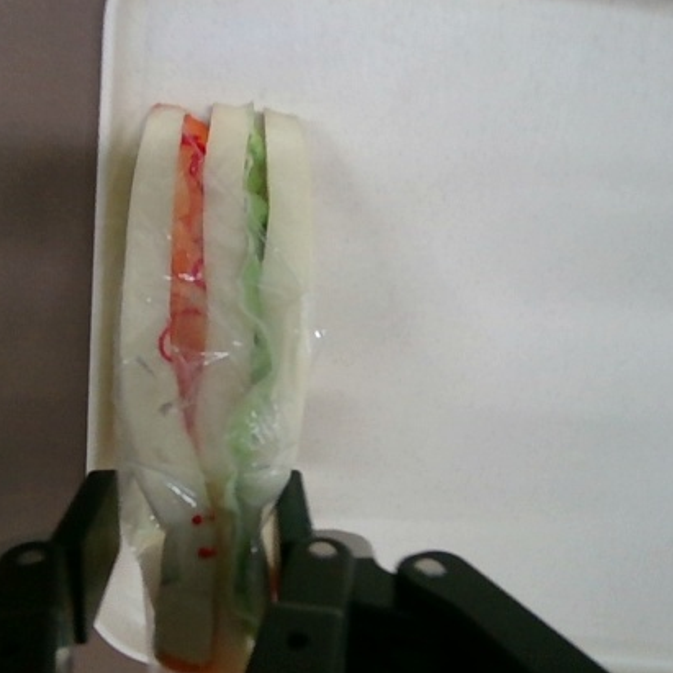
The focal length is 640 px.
(1) Tell me the gap between the fingertips and the sandwich @ 213,320. I need it in cm. Reply in plain English.
Solution: 5.2 cm.
